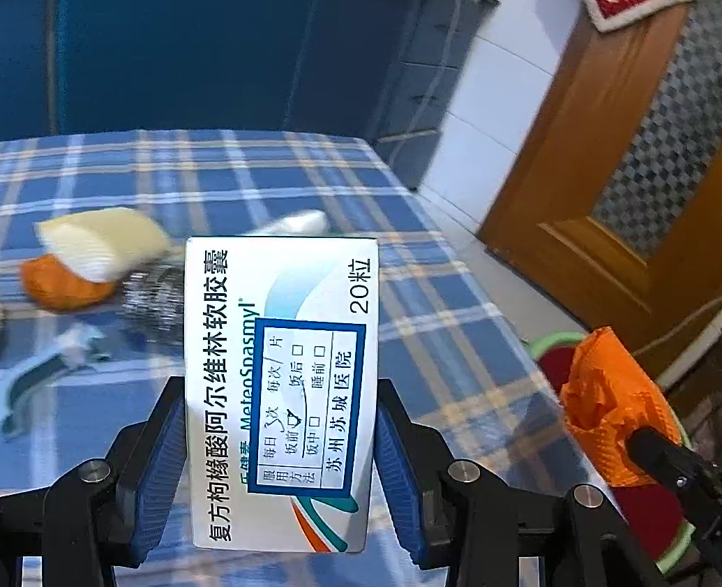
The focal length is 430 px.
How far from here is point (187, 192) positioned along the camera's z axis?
31.4 cm

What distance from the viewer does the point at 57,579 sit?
0.135 ft

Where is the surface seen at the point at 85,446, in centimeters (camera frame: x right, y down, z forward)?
(-12.5, 7.4, 16.2)

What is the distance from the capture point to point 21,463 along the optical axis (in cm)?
14.1

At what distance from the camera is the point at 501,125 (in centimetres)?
131.3

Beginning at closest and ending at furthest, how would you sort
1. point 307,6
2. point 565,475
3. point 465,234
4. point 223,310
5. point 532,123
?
1. point 223,310
2. point 565,475
3. point 307,6
4. point 532,123
5. point 465,234

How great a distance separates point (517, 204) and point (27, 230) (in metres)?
1.349

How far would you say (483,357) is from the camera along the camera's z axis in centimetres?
28.7

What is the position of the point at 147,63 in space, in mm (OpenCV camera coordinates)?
(-301, -340, 509)

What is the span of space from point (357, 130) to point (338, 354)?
1.050 meters

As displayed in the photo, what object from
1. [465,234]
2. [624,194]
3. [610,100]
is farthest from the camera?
[465,234]

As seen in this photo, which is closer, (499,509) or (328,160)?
(499,509)

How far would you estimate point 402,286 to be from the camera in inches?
12.32

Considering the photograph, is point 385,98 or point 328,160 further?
point 385,98

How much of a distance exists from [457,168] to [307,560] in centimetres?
147.8

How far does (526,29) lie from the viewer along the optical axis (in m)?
1.100

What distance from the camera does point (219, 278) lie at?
0.101 meters

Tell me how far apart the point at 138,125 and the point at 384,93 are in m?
0.676

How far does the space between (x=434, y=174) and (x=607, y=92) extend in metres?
0.718

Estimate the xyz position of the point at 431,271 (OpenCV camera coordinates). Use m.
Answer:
(0.056, -0.017, 0.337)

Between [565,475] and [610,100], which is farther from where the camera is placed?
[610,100]

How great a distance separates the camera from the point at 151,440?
0.269ft

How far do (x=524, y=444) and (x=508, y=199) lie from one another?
1234mm
